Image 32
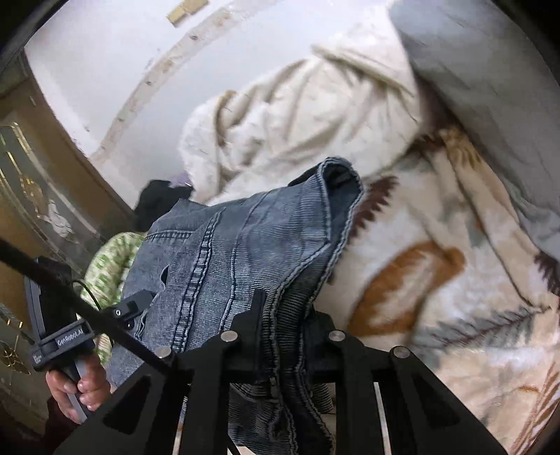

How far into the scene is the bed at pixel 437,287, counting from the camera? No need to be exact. 182 mm.
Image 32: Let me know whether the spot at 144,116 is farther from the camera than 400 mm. Yes.
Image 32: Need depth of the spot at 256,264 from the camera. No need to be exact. 135 mm.
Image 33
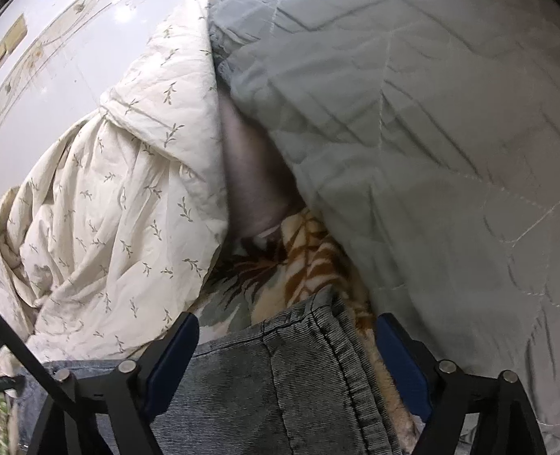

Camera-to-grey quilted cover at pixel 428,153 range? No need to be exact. 93 mm.
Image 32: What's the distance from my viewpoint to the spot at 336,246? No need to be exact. 110 mm.
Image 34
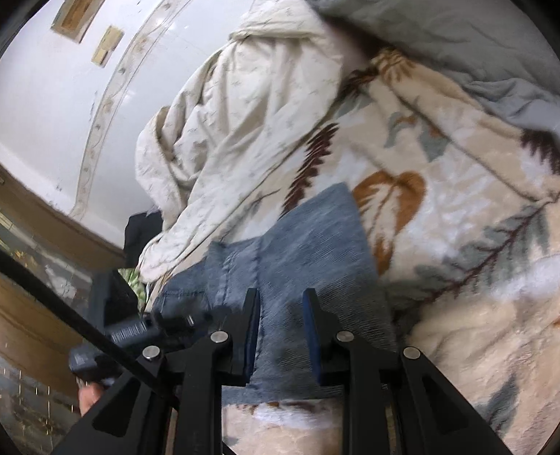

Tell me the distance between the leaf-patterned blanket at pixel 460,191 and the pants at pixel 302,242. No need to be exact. 147 mm.
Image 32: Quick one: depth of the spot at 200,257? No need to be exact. 161 mm.
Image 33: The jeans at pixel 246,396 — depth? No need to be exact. 147 mm.
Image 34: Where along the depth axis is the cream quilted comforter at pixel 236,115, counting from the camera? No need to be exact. 436 mm.
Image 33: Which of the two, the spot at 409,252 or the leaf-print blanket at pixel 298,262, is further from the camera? The leaf-print blanket at pixel 298,262.
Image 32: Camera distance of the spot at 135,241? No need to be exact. 546 mm.
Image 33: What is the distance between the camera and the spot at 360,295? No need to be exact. 152 mm.
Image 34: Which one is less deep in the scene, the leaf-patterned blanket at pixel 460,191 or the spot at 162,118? The leaf-patterned blanket at pixel 460,191.
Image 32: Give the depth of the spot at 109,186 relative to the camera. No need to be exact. 972 mm.
